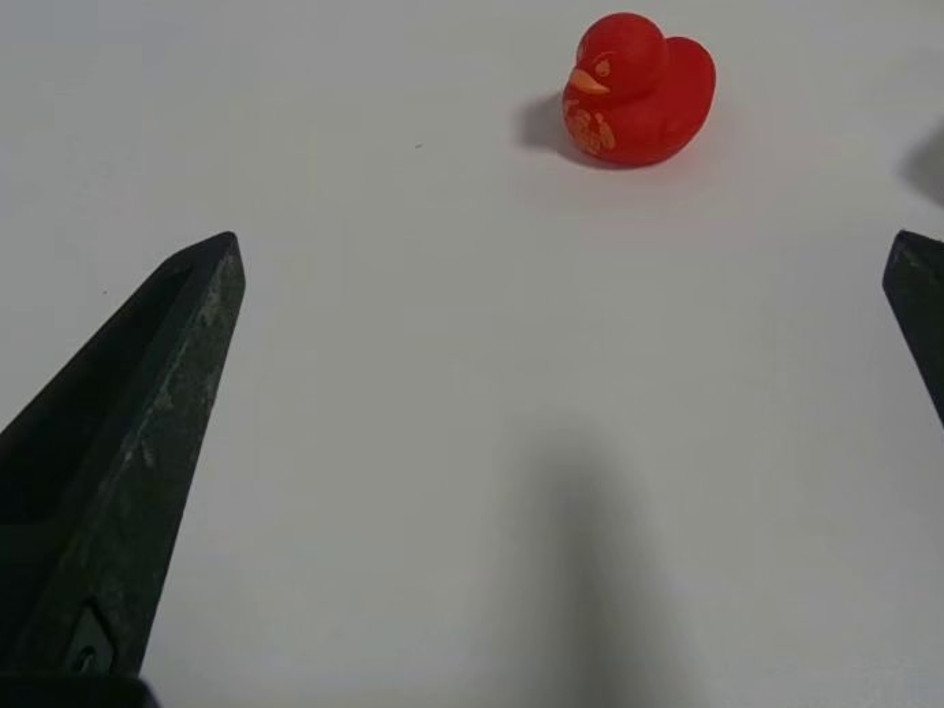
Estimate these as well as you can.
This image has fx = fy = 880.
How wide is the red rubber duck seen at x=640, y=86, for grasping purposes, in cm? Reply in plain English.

To fit around the red rubber duck seen at x=640, y=86, the fingers should spread 4.3 cm.

